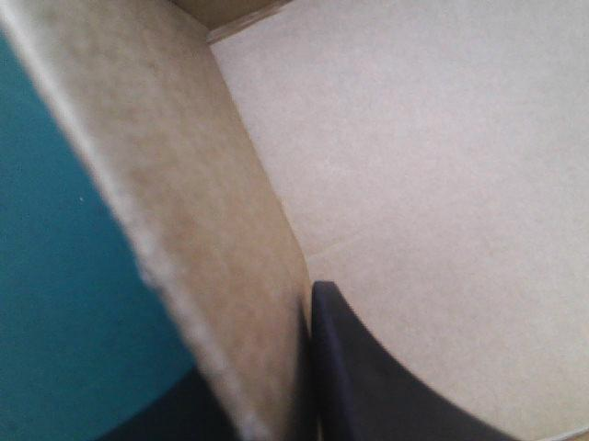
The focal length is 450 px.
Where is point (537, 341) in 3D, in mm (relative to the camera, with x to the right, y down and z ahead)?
(86, 50, 161)

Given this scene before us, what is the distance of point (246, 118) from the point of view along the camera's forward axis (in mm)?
160

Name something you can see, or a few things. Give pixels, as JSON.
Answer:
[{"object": "box", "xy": [202, 212]}]

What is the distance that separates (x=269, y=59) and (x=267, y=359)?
0.347ft

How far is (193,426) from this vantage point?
0.199ft

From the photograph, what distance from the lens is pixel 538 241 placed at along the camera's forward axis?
0.156 meters

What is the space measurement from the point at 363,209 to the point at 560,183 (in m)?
0.065

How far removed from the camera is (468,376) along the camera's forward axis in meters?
0.165

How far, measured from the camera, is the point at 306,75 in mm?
156

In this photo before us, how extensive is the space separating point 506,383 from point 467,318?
2.8 centimetres

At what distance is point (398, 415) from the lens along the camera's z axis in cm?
6.3

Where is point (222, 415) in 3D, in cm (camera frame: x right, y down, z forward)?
(-0.9, 3.0, 6.3)

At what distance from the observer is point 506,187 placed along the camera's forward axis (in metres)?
0.155

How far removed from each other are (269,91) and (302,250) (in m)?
0.058

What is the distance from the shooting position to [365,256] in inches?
6.39
